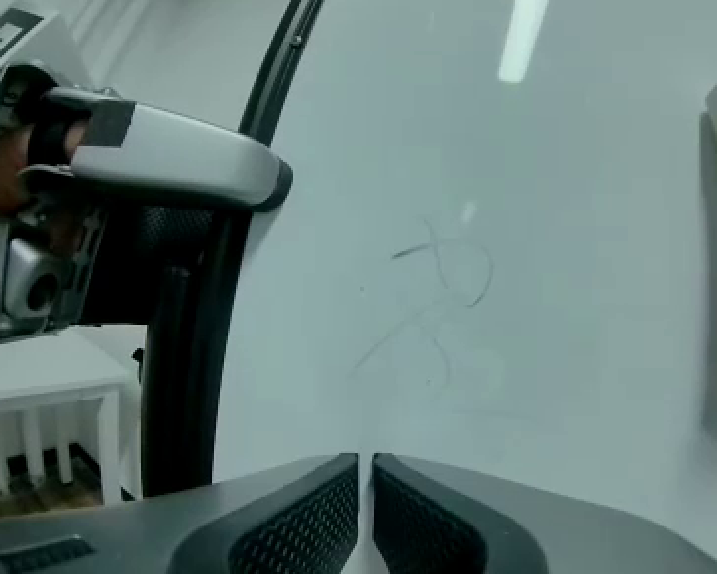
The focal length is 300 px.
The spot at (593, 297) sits 9 centimeters from the camera.
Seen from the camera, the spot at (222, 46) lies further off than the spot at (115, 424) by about 19 centimeters.
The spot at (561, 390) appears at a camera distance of 9 centimeters.
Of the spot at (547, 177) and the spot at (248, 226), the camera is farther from the spot at (248, 226).
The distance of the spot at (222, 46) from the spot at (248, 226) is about 131 centimeters.
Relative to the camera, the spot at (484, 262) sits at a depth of 11 centimeters.
